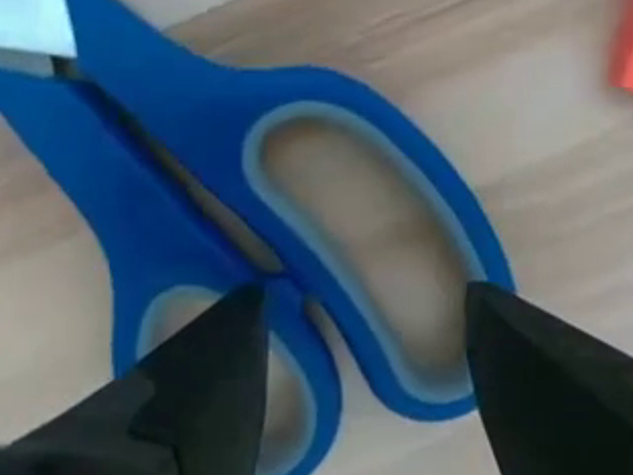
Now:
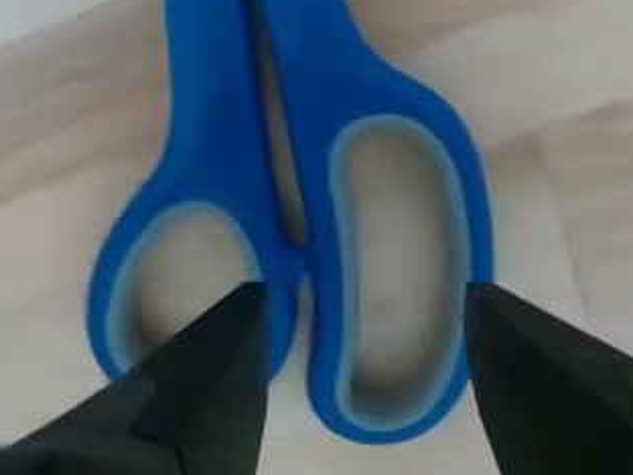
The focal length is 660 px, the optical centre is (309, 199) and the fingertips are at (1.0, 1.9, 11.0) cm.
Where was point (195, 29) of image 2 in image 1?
[63, 136]
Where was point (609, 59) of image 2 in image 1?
[481, 142]
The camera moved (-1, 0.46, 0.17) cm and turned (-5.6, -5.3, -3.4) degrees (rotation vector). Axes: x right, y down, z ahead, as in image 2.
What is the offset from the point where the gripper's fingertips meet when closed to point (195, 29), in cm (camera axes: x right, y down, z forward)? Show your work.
Same point in image 1: (63, 136)
Lens distortion: small
Corrected for the turn = (63, 136) rotated by (5.6, 5.3, 3.4) degrees = (133, 60)
Parallax in x = 133 - 195 = -62 px
Pixels from centre = 133 - 309 = -176 px
Depth = (focal length × move right - pixels from centre × move ahead) / parallax = (660 × (-1) - (-176) × 0.17) / (-62) = (-660 - (-29.92)) / (-62) = -630.08 / (-62) = 10.2 cm
Right of the camera = (x - centre x) × depth / focal length = (195 - 309) × 10.2 / 660 = -1.8 cm
Down from the camera = (y - centre y) × depth / focal length = (29 - 199) × 10.2 / 660 = -2.6 cm
Offset = (right, down, depth) - fingertips = (-1.8, -2.6, 10.2) - (1.0, 1.9, 11.0) = (-2.8, -4.5, -0.8) cm
Between the fingers? no
